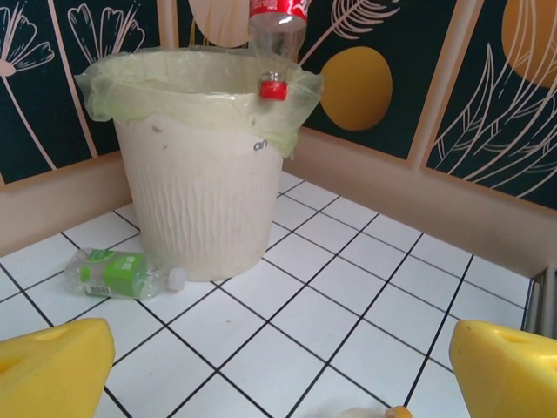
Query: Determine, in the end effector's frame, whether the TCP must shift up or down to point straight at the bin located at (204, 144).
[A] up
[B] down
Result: [B] down
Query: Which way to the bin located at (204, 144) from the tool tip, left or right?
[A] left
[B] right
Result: [A] left
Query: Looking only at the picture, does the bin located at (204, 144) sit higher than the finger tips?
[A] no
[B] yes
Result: [B] yes
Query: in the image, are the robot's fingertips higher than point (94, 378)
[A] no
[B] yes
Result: [B] yes
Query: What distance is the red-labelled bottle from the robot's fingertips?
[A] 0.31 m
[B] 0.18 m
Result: [A] 0.31 m
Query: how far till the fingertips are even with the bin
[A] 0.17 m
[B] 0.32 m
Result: [B] 0.32 m
